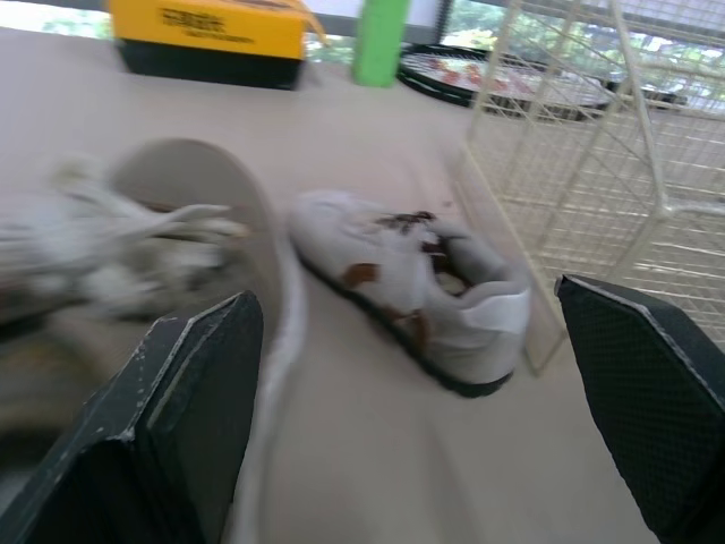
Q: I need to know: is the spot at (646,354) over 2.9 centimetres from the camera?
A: yes
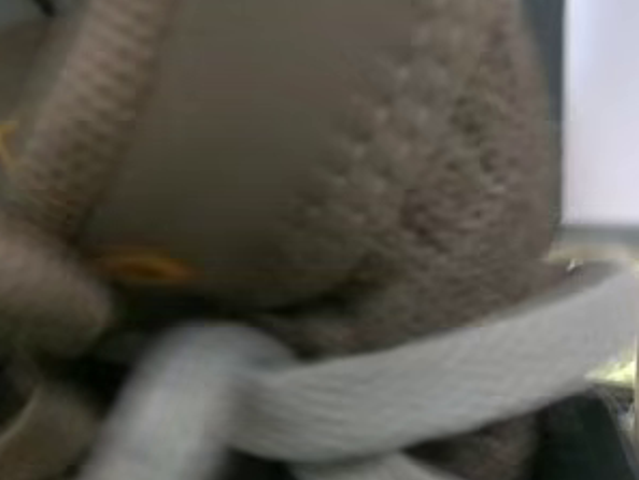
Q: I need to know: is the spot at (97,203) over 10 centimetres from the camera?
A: no
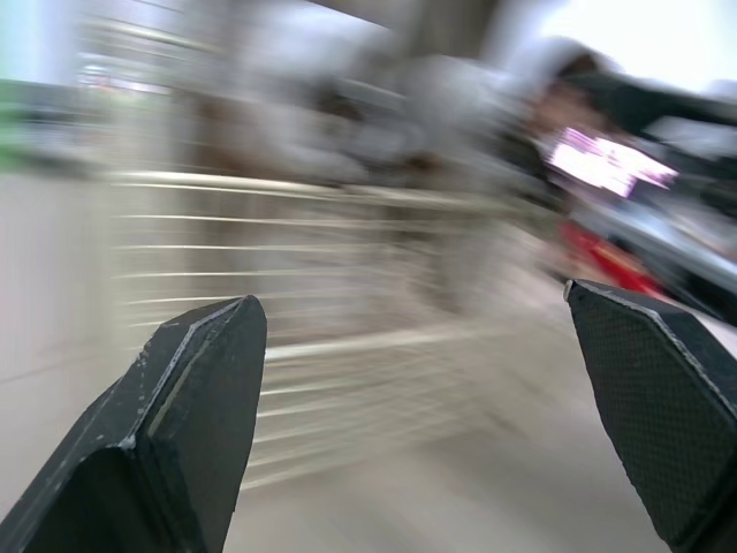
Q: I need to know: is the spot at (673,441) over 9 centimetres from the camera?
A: no
